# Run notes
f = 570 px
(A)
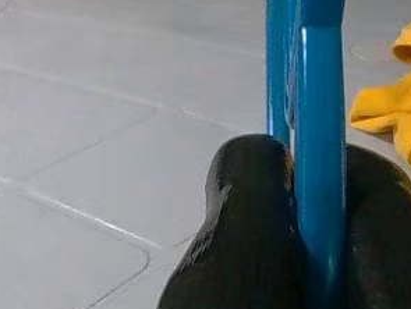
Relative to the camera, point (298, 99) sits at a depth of 7 centimeters.
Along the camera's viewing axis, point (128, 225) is 27 centimeters out.
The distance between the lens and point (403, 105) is 30 centimeters.
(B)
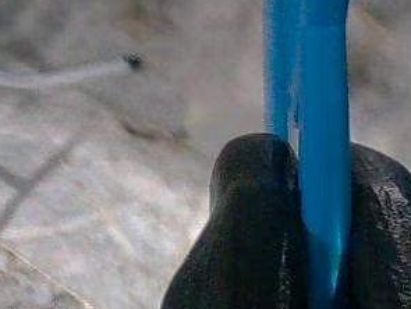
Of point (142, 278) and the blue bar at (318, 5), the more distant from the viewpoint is point (142, 278).
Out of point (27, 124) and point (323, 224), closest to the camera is point (323, 224).
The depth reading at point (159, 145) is 99 centimeters.
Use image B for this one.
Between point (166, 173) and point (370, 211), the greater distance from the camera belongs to point (166, 173).
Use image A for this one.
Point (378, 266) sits 6 centimeters from the camera.
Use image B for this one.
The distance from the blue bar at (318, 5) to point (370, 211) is 3 centimeters.
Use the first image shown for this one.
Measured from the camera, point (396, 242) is 6 centimeters away.
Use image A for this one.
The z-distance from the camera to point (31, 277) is 25 centimeters.
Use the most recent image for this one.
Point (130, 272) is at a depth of 90 centimeters.
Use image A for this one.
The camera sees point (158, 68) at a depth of 44 centimeters.
